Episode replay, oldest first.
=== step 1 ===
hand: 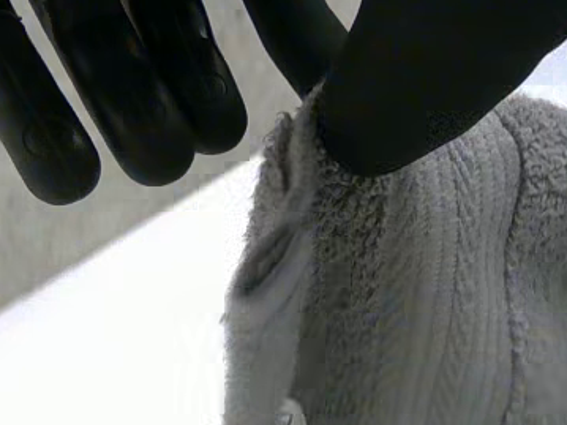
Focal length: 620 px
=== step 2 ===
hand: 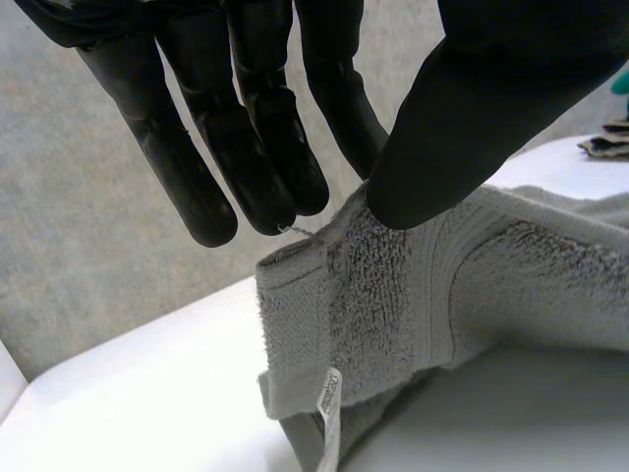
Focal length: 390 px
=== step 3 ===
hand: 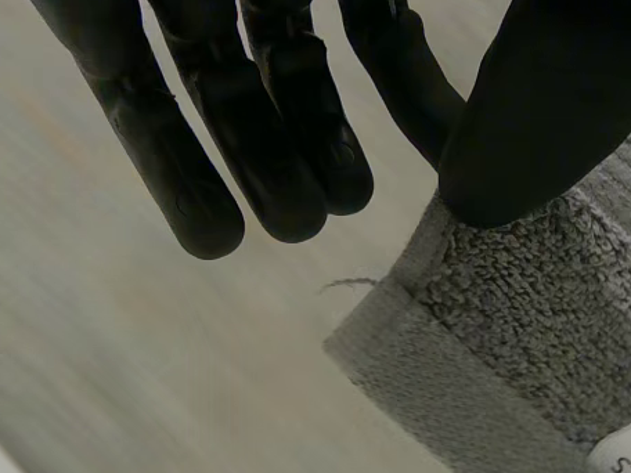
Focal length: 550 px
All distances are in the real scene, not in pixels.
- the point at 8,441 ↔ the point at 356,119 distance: 47.0 cm.
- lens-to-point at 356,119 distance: 59.7 cm.
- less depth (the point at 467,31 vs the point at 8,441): The point at 8,441.
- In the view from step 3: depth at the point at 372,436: 57.2 cm.
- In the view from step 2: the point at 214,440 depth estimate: 35.9 cm.
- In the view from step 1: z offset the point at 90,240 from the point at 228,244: 11.2 cm.
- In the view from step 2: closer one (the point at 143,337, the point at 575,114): The point at 143,337.
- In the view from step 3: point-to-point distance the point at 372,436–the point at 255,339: 16.3 cm.
